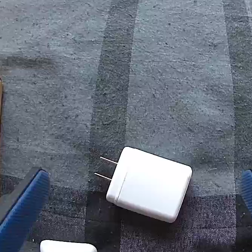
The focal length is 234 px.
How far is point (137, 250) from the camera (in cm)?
15.0
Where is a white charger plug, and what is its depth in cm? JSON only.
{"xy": [151, 190], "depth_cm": 14.6}
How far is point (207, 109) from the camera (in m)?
0.18
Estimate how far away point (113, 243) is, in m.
0.15
